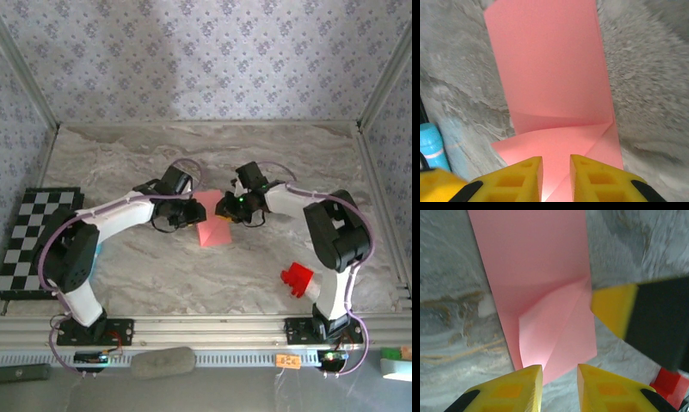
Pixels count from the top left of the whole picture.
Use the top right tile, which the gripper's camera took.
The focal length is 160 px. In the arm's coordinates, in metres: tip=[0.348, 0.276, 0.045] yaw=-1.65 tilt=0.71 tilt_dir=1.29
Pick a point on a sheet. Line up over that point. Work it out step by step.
Sheet: pixel (550, 63)
Where the gripper would land: (583, 141)
Offset right in the picture: about -0.026 m
Offset up in the picture: about 0.053 m
Picture right, in the arm's axes = (cos(yaw), sin(yaw)) = (cos(-1.65), sin(-1.65)) = (-0.079, -0.997)
Picture up, in the arm's axes = (-sin(yaw), cos(yaw)) = (0.997, -0.079)
Move = offset right * picture right + offset up * picture up = -0.026 * (-0.079, -0.997) + 0.053 * (0.997, -0.079) = (0.055, 0.022) m
Goal = tip + move = (0.348, 0.276) + (0.055, 0.022) = (0.403, 0.298) m
Length of the move = sqrt(0.055^2 + 0.022^2) = 0.059 m
Lined up to begin with (within 0.02 m)? 0.059 >= 0.02, so no
